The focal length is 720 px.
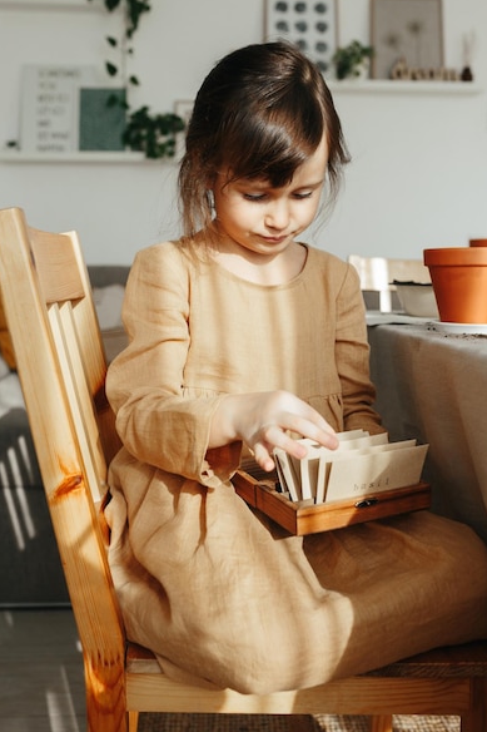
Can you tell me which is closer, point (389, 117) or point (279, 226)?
point (279, 226)

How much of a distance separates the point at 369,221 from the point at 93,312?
7.72 ft

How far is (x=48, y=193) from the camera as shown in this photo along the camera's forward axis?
3101 mm

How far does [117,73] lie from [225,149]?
2.43 metres

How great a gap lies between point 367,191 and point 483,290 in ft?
7.85

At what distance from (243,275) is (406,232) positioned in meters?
2.38

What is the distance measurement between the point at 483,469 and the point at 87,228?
270 cm

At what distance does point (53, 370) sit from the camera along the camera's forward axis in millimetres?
653

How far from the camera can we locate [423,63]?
312cm

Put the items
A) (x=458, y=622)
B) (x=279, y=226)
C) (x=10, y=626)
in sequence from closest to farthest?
(x=458, y=622) < (x=279, y=226) < (x=10, y=626)

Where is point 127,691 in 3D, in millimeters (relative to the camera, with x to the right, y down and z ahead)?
(-110, 306, 682)

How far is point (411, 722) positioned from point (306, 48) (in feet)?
8.83

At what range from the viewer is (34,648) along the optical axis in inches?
63.1

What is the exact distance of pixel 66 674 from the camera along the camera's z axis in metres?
1.50

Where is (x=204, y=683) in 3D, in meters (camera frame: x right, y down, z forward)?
(-0.04, 0.29, 0.67)

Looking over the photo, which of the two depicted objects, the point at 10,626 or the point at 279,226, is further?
the point at 10,626

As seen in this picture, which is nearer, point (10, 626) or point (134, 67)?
point (10, 626)

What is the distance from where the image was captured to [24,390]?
655mm

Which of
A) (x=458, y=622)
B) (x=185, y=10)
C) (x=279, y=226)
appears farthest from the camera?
(x=185, y=10)

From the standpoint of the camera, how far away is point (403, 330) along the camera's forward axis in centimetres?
98

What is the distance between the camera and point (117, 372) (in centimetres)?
90

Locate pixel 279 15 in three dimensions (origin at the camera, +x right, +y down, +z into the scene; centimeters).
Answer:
(16, -149, 307)

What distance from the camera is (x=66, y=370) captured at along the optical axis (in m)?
0.81
